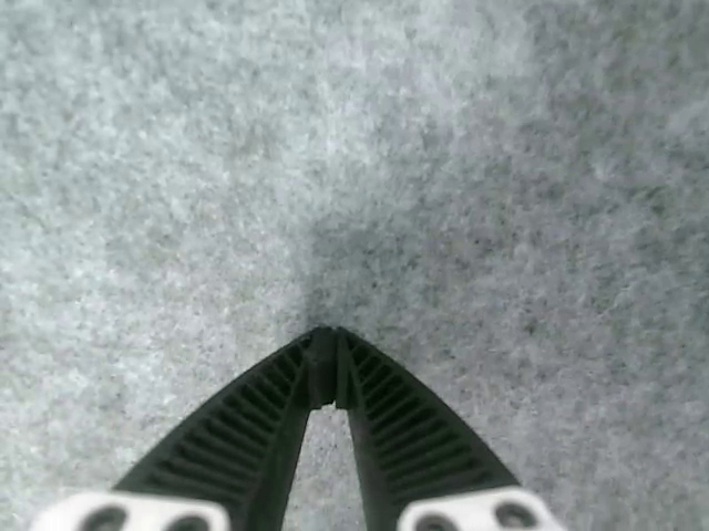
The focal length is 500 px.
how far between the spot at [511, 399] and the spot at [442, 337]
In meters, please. 0.024 meters
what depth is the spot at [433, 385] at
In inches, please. 4.8 inches
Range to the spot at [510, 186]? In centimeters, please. 10.7 centimeters
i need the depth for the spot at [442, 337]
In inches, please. 4.6 inches
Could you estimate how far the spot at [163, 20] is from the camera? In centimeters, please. 9.8 centimeters
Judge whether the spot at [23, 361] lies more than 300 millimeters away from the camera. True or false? false
